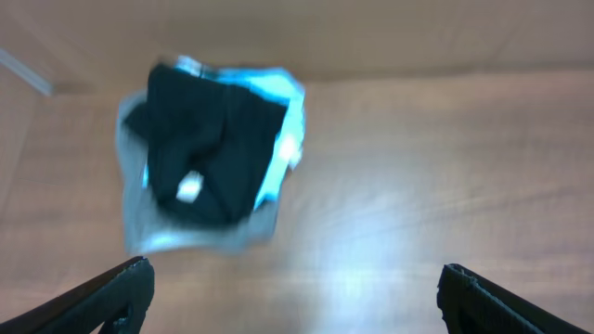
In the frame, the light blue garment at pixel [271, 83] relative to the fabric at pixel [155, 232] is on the right.
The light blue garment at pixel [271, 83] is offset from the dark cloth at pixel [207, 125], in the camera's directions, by 8 cm to the right, 8 cm up and 8 cm forward.
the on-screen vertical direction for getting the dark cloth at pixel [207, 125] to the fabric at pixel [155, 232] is down
